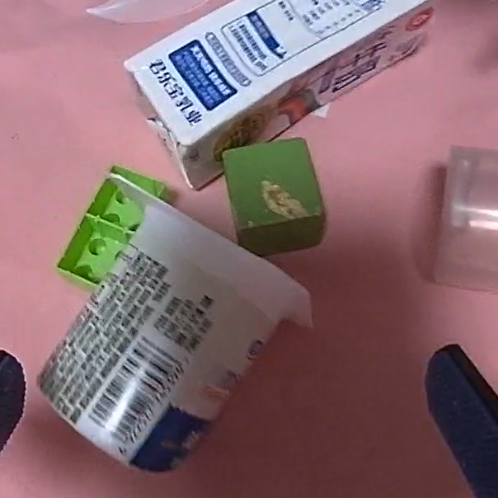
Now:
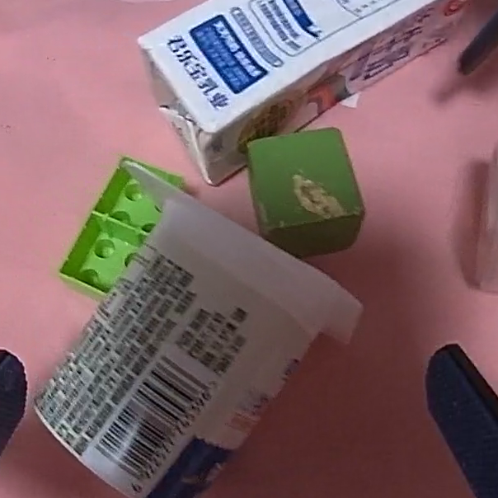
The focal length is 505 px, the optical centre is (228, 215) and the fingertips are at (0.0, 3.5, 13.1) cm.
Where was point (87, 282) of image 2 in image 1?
[82, 275]
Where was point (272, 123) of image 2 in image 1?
[245, 134]
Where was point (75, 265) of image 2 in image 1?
[71, 261]
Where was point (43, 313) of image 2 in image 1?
[42, 304]
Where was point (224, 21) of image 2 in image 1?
[199, 45]
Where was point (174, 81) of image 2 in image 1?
[154, 100]
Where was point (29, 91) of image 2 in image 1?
[31, 105]
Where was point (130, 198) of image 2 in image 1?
[120, 201]
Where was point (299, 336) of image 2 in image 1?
[262, 321]
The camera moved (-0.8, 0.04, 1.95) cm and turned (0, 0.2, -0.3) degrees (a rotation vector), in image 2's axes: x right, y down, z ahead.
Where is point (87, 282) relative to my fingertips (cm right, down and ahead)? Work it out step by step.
In image 1: (82, 275)
Lens distortion: small
Without the rotation = (82, 275) rotated by (0, -0.2, 0.3) degrees = (80, 274)
Parallax in y = 274 - 282 = -8 px, too small to triangulate
Estimated depth ≈ 13.8 cm
Right of the camera ≈ -4.0 cm
Down from the camera ≈ 1.9 cm
From the fingertips = (right, down, depth) - fingertips = (-4.0, 1.9, 13.8) - (0.0, 3.5, 13.1) = (-4.0, -1.6, 0.7) cm
Between the fingers? maybe
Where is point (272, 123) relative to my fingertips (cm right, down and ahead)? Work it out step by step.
In image 1: (245, 134)
Lens distortion: small
Without the rotation = (245, 134) rotated by (0, -0.2, 0.3) degrees = (244, 134)
Parallax in x = 244 - 272 = -28 px
Pixels from centre = 244 - 228 = 16 px
Depth = (focal length × move right - pixels from centre × move ahead) / parallax = (505 × (-0.8) - 16 × 1.95) / (-28) = (-404 - 31.2) / (-28) = -435.2 / (-28) = 15.5 cm
Right of the camera = (x - centre x) × depth / focal length = (272 - 228) × 15.5 / 505 = 1.4 cm
Down from the camera = (y - centre y) × depth / focal length = (123 - 215) × 15.5 / 505 = -2.8 cm
From the fingertips = (right, down, depth) - fingertips = (1.4, -2.8, 15.5) - (0.0, 3.5, 13.1) = (1.4, -6.3, 2.4) cm
Between the fingers? no
